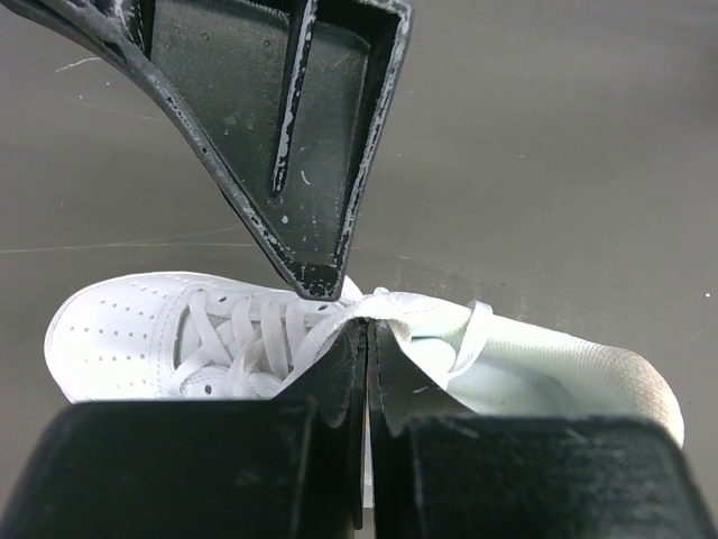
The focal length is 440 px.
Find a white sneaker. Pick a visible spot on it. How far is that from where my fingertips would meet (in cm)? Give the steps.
Where the fingertips would meet: pixel (367, 326), depth ≈ 14.9 cm
White sneaker: pixel (153, 336), depth ≈ 19.8 cm
Ahead = object depth - fingertip depth = 19.8 - 14.9 = 4.9 cm
Right of the fingertips ≈ -9.7 cm
Down from the fingertips ≈ 1.1 cm
Distance = √(ahead² + right² + down²) = √(4.9² + (-9.7)² + 1.1²) = 10.9 cm
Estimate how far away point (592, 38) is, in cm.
36.4
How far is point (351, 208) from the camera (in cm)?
12.3
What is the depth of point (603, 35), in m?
0.37
